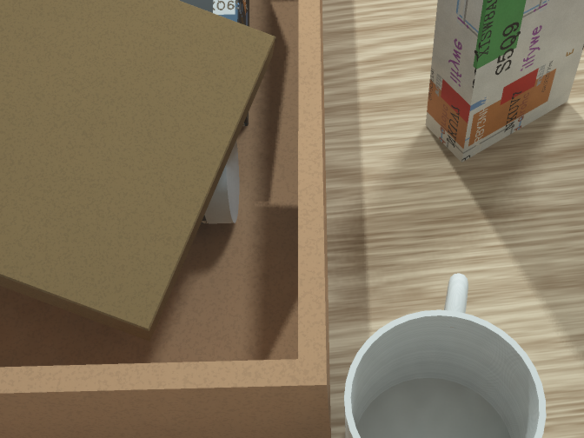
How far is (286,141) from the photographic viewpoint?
569 mm

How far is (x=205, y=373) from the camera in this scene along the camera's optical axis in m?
0.40

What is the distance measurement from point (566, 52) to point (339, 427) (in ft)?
0.86

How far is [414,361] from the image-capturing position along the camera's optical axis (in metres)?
0.45

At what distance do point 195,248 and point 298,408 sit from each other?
0.14 metres

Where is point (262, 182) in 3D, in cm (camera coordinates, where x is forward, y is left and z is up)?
(55.2, 1.8, 2.3)

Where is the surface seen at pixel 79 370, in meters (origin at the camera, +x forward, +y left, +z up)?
(0.408, 0.099, -0.070)

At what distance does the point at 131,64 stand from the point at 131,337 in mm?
152

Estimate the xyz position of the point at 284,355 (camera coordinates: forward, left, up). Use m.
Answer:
(0.484, 0.004, -0.076)

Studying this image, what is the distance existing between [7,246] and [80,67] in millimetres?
107

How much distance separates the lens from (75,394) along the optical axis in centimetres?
40.5

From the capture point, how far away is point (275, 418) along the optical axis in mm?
430

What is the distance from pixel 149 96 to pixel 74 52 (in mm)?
48

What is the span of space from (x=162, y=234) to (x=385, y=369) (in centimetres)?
13.3

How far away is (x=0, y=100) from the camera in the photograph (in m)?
0.46

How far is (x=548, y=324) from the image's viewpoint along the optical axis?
0.49m

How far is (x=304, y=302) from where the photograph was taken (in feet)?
1.38

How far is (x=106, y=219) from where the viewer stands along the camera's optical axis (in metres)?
0.44
